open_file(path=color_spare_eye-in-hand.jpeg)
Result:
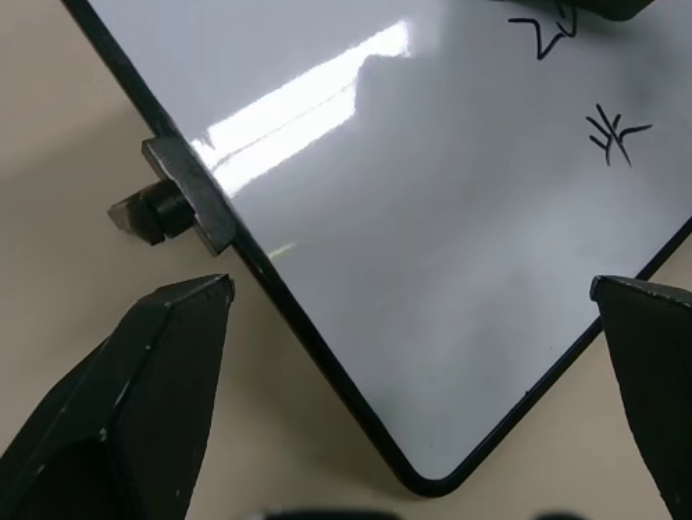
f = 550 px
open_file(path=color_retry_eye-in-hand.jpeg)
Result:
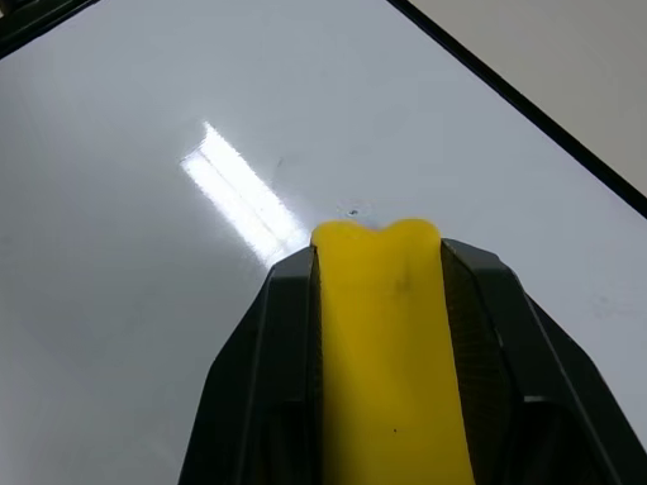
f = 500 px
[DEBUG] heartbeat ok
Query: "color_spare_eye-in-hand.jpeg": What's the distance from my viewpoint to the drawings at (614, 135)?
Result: Around 195mm.
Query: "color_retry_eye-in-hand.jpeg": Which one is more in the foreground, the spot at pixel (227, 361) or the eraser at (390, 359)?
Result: The spot at pixel (227, 361).
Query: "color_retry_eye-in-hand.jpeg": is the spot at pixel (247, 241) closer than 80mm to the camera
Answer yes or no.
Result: no
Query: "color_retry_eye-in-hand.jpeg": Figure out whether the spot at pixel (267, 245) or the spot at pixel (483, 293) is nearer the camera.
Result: Closer: the spot at pixel (483, 293)
